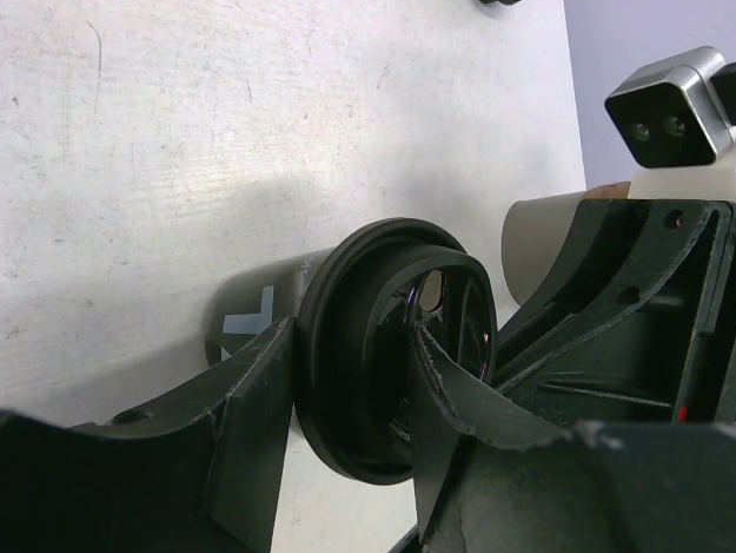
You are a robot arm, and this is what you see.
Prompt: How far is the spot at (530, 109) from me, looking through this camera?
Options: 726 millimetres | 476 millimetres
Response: 476 millimetres

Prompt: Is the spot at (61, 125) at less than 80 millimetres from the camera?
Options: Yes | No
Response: No

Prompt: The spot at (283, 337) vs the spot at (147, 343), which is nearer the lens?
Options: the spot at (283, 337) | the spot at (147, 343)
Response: the spot at (283, 337)

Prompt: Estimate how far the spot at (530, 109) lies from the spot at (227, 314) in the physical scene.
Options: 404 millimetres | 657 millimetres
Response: 404 millimetres

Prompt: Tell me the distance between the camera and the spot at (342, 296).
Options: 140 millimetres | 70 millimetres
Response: 140 millimetres

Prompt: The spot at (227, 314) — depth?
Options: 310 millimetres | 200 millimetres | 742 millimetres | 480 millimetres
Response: 200 millimetres

